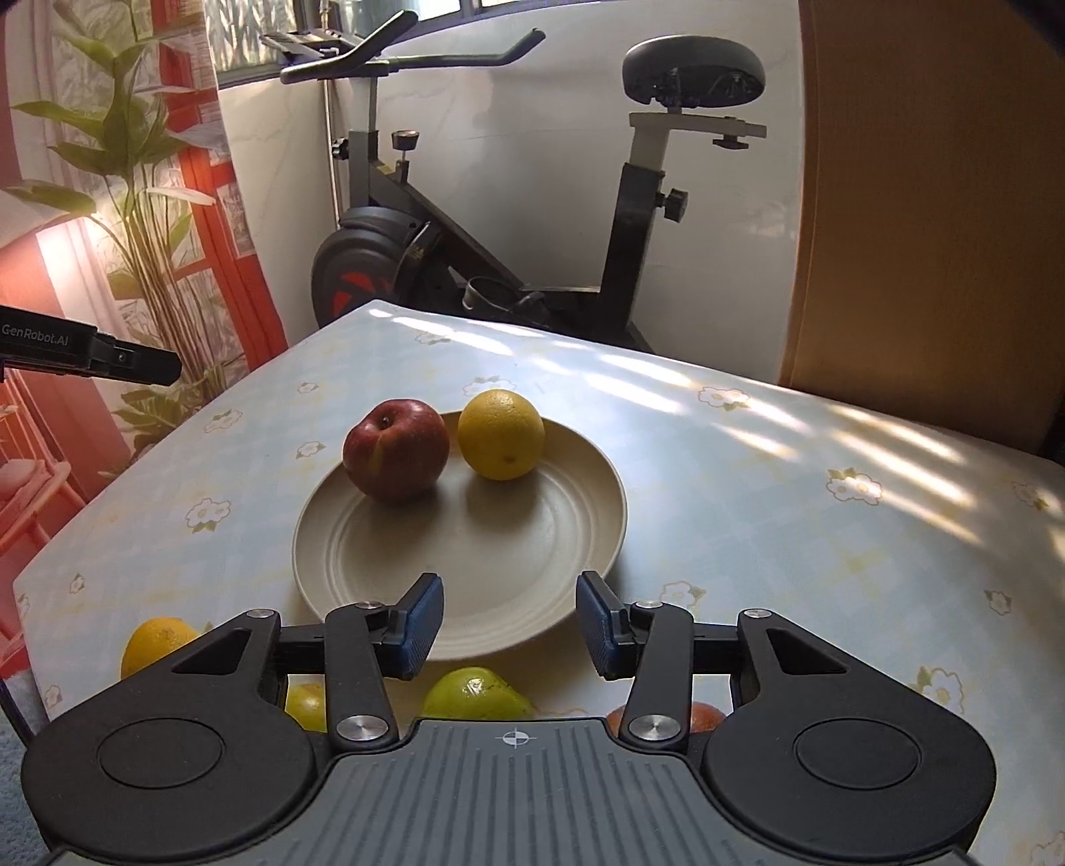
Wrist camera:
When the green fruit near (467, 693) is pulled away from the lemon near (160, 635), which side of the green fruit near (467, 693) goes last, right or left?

Left.

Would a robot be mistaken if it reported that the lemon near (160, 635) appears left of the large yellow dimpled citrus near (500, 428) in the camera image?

No.

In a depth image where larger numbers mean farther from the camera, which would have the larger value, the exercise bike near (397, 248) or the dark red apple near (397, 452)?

The exercise bike.

